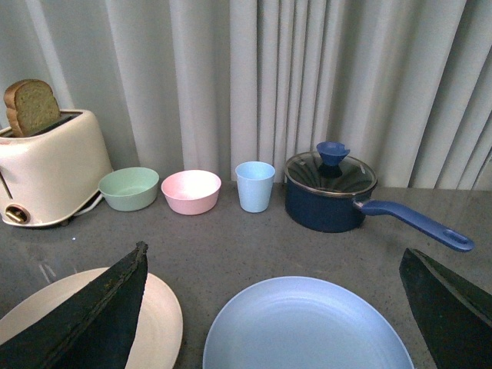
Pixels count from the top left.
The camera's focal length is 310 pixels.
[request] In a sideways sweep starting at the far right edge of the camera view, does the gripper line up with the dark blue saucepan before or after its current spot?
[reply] before
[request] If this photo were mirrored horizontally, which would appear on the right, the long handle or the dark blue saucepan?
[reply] the dark blue saucepan
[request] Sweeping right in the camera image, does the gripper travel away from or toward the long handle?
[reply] toward
